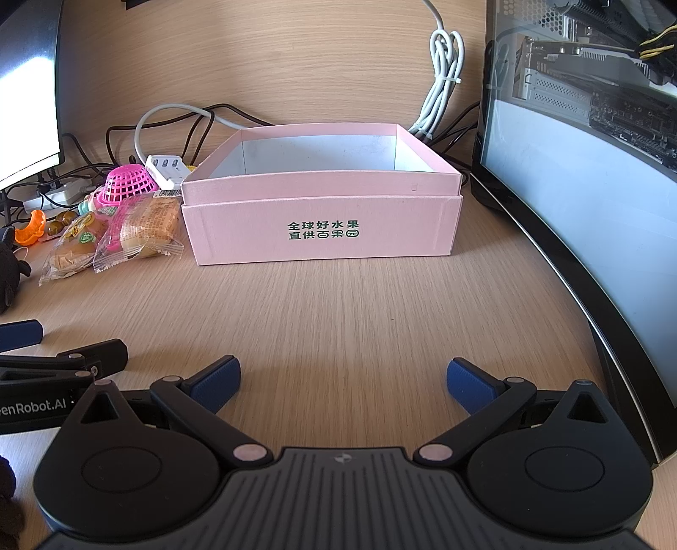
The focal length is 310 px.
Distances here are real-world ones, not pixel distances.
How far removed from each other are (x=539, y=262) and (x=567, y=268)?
2.40 inches

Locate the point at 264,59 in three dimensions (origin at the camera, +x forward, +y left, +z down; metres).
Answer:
(0.327, 0.103, -0.297)

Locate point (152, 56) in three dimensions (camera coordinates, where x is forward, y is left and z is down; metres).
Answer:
(0.302, 0.274, -0.332)

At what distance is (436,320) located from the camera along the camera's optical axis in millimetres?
183

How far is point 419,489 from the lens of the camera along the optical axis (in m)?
0.05

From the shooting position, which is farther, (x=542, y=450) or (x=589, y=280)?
(x=589, y=280)

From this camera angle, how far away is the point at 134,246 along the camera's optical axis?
22.1cm

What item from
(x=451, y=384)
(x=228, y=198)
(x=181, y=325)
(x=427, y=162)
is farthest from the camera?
(x=427, y=162)

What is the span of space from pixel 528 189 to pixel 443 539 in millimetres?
280

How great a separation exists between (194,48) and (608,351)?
0.54m

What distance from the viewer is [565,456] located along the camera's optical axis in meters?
0.05

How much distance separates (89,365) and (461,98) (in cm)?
45.2

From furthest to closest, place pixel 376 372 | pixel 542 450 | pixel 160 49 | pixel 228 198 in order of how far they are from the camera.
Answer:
pixel 160 49
pixel 228 198
pixel 376 372
pixel 542 450

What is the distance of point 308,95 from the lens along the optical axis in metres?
0.36

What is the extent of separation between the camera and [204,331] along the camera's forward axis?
174mm

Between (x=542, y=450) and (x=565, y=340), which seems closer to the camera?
(x=542, y=450)

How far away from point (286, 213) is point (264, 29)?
30.2cm

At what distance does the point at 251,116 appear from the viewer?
36.8 centimetres

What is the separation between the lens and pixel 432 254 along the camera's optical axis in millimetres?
235

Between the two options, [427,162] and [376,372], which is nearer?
[376,372]

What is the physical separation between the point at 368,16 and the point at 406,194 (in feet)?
0.95

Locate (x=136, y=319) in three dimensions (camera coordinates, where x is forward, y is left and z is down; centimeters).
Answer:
(17.9, 13.9, 2.1)

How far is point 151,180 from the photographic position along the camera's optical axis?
0.30m
